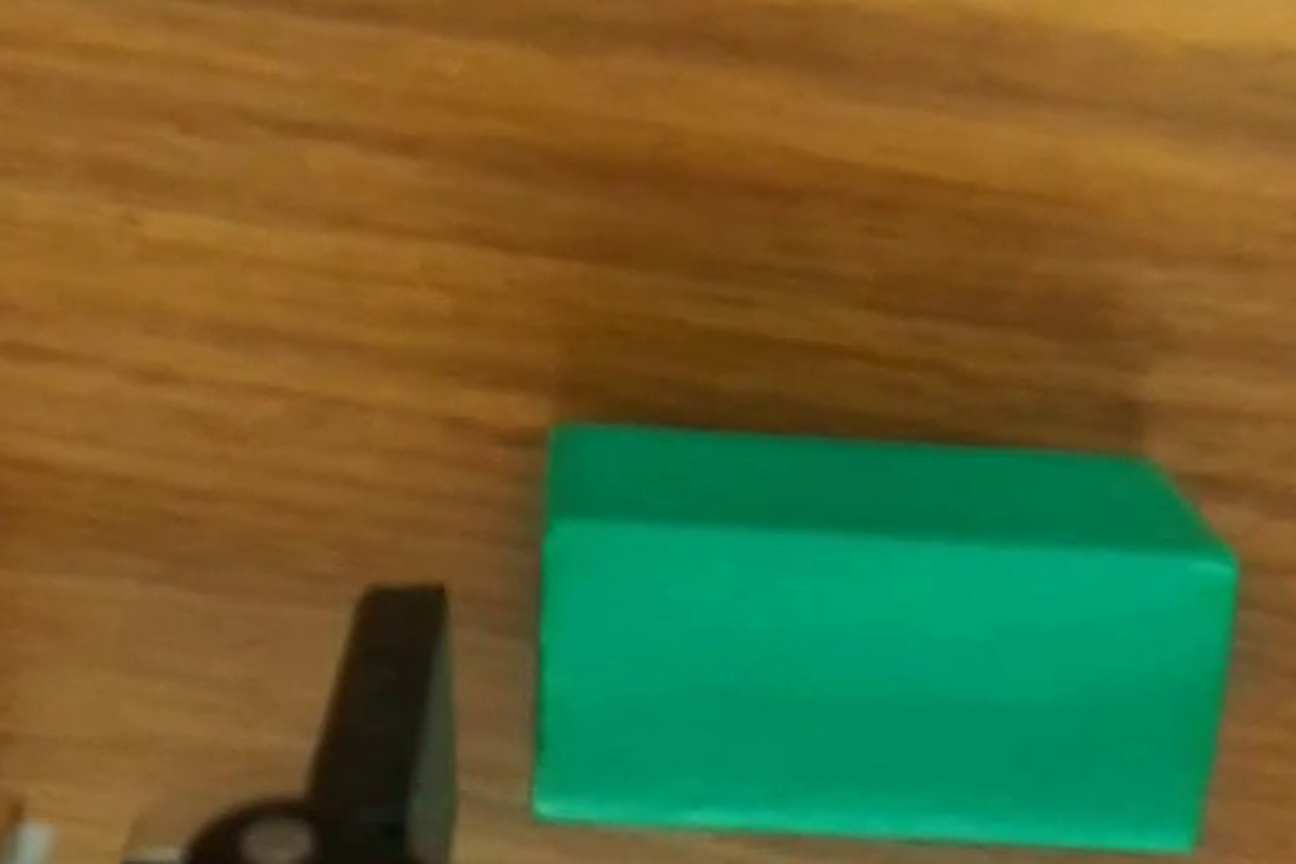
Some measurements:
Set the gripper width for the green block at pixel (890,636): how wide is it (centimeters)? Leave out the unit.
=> 3.7
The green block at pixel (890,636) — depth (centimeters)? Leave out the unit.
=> 15.7
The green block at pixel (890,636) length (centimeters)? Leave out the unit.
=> 5.8
